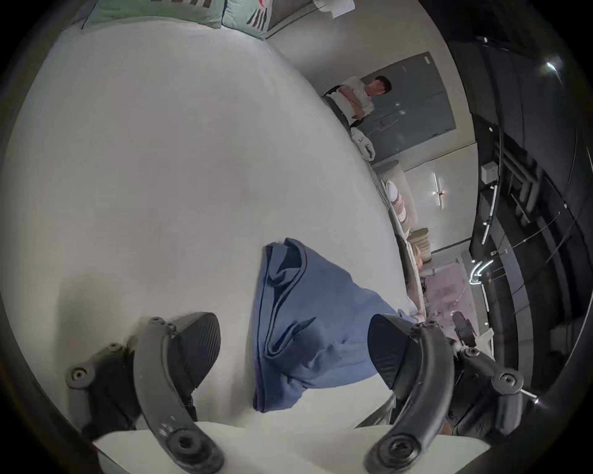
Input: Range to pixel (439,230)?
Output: Looks like 386.6 centimetres.
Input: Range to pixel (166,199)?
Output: Looks like 9.9 centimetres.
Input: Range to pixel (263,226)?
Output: Looks like 16.7 centimetres.
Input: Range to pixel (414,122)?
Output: Looks like 201.8 centimetres.
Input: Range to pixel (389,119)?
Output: Looks like 210.5 centimetres.
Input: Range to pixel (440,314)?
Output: Looks like 529.1 centimetres.
